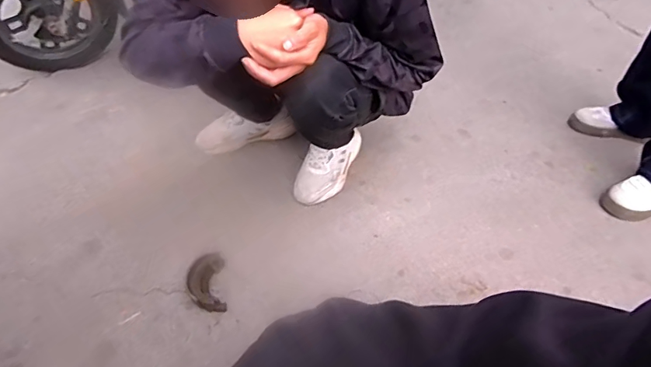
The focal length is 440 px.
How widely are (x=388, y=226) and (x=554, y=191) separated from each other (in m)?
0.44

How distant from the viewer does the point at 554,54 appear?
5.192 feet

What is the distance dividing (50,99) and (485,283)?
121.5 centimetres

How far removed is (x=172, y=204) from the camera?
3.251 ft

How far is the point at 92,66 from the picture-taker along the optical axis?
1.29 metres

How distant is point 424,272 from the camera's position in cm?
91.2

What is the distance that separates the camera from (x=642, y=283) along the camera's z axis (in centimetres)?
91.7

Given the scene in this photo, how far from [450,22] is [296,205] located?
3.090 feet

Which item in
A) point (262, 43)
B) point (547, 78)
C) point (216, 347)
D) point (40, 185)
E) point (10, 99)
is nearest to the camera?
point (262, 43)

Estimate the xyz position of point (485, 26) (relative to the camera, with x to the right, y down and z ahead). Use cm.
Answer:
(59.5, -58.4, 162.2)

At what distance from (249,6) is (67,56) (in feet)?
3.09

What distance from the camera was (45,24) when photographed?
3.875 ft

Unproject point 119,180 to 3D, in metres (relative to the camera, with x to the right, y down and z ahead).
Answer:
(-0.507, -0.009, 1.070)

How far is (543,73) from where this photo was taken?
1.48 meters

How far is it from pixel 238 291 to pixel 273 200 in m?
0.25

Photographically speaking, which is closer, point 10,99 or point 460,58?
point 10,99

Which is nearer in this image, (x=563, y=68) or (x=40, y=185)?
(x=40, y=185)

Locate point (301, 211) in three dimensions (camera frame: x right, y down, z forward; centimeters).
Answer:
(-5.6, 6.5, 102.4)

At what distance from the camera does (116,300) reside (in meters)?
0.83

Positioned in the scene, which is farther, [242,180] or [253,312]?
[242,180]

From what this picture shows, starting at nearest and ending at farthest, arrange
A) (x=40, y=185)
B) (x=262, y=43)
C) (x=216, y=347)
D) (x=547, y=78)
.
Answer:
1. (x=262, y=43)
2. (x=216, y=347)
3. (x=40, y=185)
4. (x=547, y=78)

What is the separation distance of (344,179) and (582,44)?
1149 millimetres

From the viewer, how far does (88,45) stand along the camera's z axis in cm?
129.8
